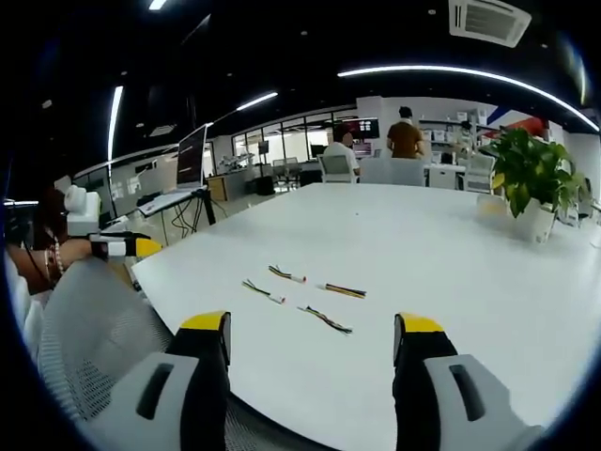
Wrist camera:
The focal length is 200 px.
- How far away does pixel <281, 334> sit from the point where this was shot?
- The z-distance from the camera to pixel <281, 334> is 9.3 inches.
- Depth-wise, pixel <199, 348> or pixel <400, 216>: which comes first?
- Checking pixel <199, 348> against pixel <400, 216>, the one with less depth is pixel <199, 348>.
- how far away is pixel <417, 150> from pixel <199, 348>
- The distance separating pixel <199, 348> and pixel <417, 150> is roughly 107.6 inches.
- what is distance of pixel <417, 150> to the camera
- Pixel <417, 150> sits 83.8 inches from the camera.
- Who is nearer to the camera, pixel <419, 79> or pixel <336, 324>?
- Of pixel <419, 79> and pixel <336, 324>, the camera is closer to pixel <336, 324>.
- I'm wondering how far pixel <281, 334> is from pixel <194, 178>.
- Taking depth into account, pixel <194, 178> and pixel <281, 334> are 27.4 inches apart.
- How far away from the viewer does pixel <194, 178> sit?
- The z-distance from the camera to pixel <194, 178> is 26.8 inches.
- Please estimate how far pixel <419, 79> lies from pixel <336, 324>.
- distance from pixel <419, 79> to pixel <336, 324> is roughly 223.1 inches
